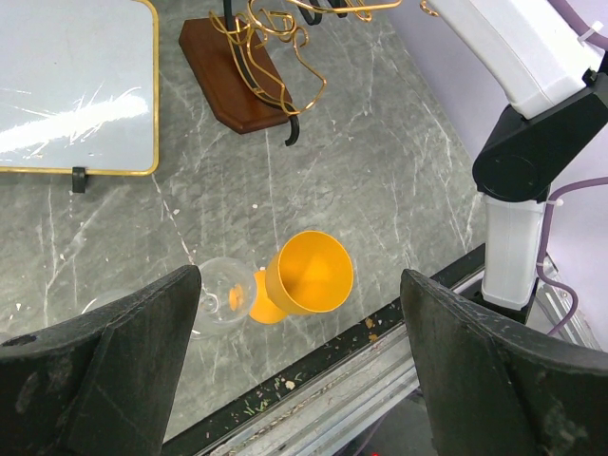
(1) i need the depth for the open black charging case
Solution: no open black charging case in view
